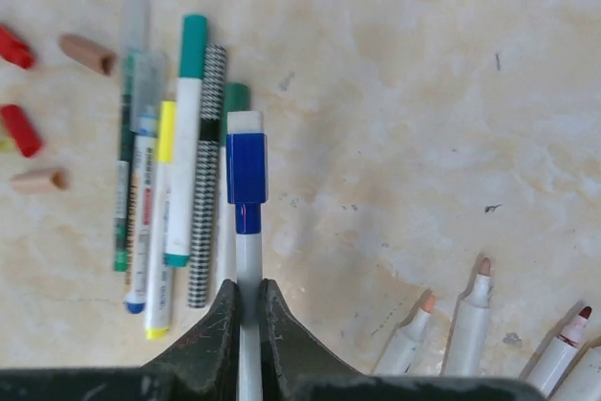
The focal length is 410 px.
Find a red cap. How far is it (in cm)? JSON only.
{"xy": [18, 124], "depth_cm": 23.4}
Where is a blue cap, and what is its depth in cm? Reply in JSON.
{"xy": [134, 306], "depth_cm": 21.8}
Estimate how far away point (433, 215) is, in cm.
18.4
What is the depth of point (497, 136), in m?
0.175
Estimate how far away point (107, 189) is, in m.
0.228
